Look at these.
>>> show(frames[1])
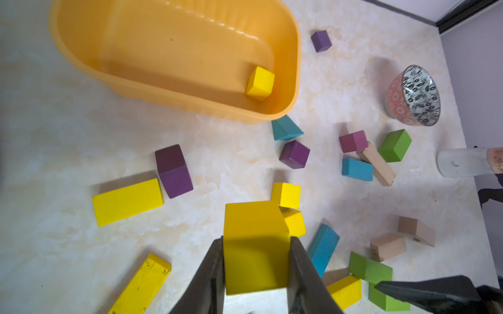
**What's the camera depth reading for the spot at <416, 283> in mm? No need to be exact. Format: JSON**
{"value_mm": 185}

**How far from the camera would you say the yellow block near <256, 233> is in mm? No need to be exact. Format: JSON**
{"value_mm": 80}

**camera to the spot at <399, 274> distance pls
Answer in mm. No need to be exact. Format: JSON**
{"value_mm": 331}

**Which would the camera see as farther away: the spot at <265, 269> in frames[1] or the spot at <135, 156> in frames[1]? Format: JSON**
{"value": "spot at <135, 156> in frames[1]"}

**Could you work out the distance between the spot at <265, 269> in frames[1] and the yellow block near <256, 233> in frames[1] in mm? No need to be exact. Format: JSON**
{"value_mm": 16}

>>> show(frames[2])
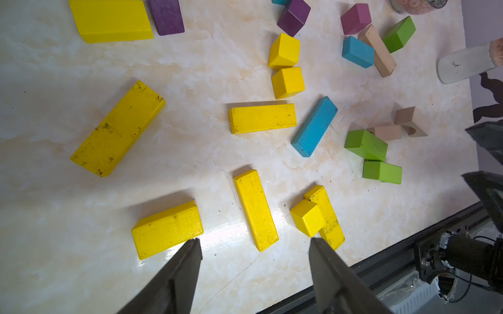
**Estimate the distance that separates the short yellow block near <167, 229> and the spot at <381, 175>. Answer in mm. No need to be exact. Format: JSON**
{"value_mm": 313}

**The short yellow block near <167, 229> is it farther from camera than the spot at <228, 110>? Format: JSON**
{"value": false}

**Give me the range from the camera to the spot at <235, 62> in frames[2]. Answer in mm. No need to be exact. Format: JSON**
{"value_mm": 229}

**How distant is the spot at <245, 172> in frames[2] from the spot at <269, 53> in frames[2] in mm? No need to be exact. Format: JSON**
{"value_mm": 160}

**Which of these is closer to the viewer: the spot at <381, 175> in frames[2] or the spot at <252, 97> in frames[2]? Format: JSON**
{"value": "spot at <252, 97> in frames[2]"}

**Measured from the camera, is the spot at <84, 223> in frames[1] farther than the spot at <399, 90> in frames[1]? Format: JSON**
{"value": false}

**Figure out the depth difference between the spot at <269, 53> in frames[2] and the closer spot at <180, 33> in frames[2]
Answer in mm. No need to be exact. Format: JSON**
{"value_mm": 44}

